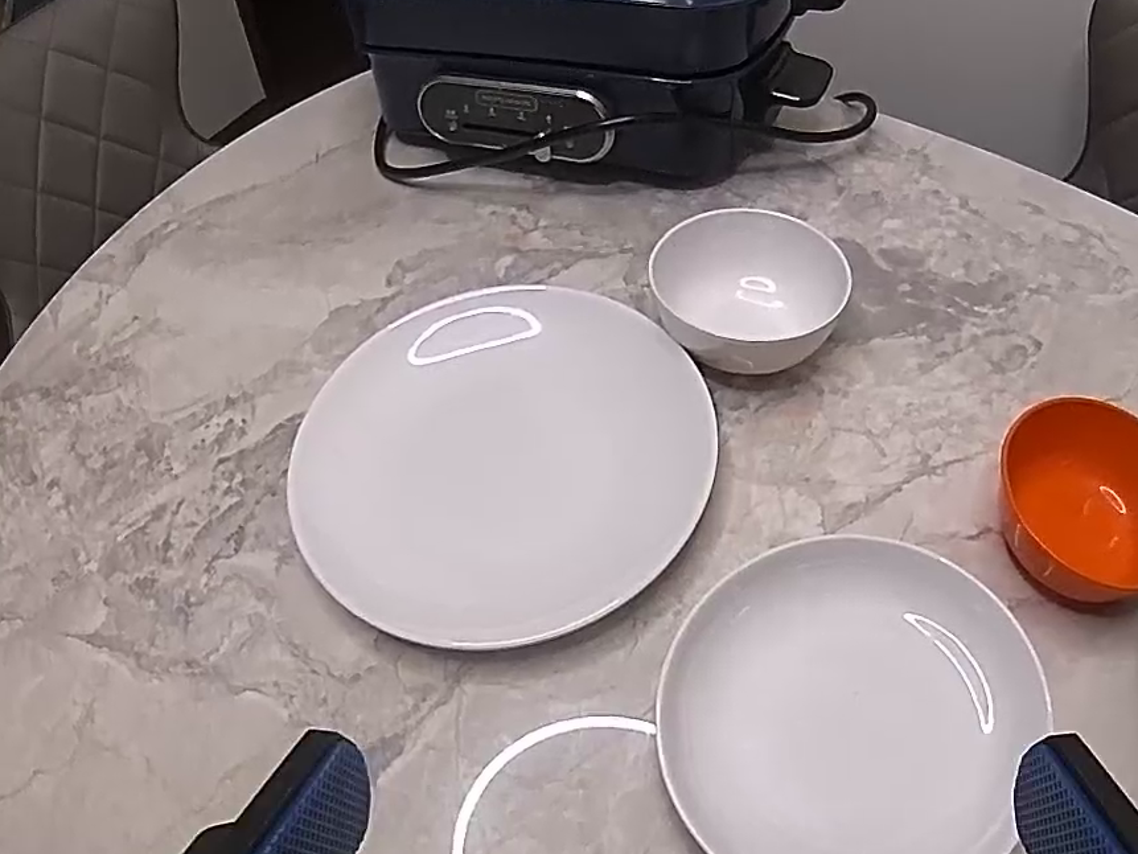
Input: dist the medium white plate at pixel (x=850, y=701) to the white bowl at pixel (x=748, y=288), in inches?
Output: 9.6 inches
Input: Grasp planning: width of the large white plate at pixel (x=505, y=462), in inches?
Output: 8.9 inches
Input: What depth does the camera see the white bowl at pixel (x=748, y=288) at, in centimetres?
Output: 46.3 centimetres
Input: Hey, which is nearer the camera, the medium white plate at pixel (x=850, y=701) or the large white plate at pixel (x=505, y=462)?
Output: the medium white plate
